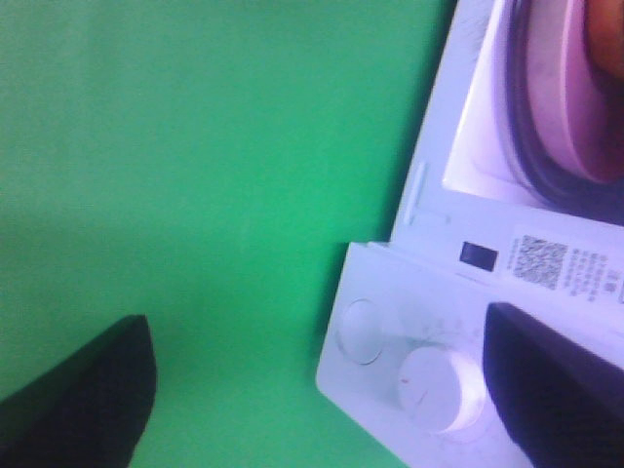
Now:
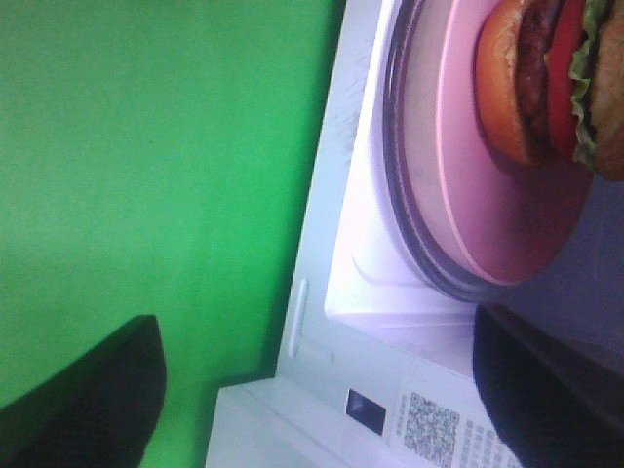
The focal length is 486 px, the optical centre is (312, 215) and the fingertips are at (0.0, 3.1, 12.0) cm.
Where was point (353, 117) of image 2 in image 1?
[483, 20]
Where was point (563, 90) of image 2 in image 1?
out of view
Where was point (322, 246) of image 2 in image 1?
[443, 132]
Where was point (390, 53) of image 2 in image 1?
out of view
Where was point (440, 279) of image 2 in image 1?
[535, 177]
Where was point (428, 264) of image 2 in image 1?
[528, 162]
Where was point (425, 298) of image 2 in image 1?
[517, 194]
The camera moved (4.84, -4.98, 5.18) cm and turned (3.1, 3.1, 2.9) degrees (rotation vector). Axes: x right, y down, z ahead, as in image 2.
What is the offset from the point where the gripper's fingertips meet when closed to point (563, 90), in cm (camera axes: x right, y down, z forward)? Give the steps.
Same point in image 1: out of view, so can't triangulate
Depth ≈ 23.5 cm
Right of the camera = (x − centre x) × depth ÷ focal length = (563 − 312) × 23.5 ÷ 486 = 12.1 cm
Down from the camera = (y − centre y) × depth ÷ focal length = (90 − 215) × 23.5 ÷ 486 = -6.0 cm
From the fingertips = (right, down, depth) − fingertips = (12.1, -6.0, 23.5) − (0.0, 3.1, 12.0) = (12.1, -9.1, 11.5) cm
Is that point where the fingertips would close? no
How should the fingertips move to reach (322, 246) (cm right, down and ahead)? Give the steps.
Same point in image 1: (443, 132)
Lens distortion: small
With the camera's turn undone = (443, 132) rotated by (-3.1, -3.1, -2.9) degrees = (411, 154)
Parallax in y = 154 − 246 = -92 px
Pixels from centre = 154 − 215 = -61 px
Depth = (focal length × move down − pixels from centre × move ahead) ÷ parallax = (486 × (-4.98) − (-61) × 5.18) ÷ (-92) = (-2420.28 − (-315.98)) ÷ (-92) = -2104.3 ÷ (-92) = 22.9 cm
Right of the camera = (x − centre x) × depth ÷ focal length = (322 − 312) × 22.9 ÷ 486 = 0.5 cm
Down from the camera = (y − centre y) × depth ÷ focal length = (246 − 215) × 22.9 ÷ 486 = 1.5 cm
From the fingertips = (right, down, depth) − fingertips = (0.5, 1.5, 22.9) − (0.0, 3.1, 12.0) = (0.5, -1.6, 10.9) cm
Is that point where the fingertips would close? no
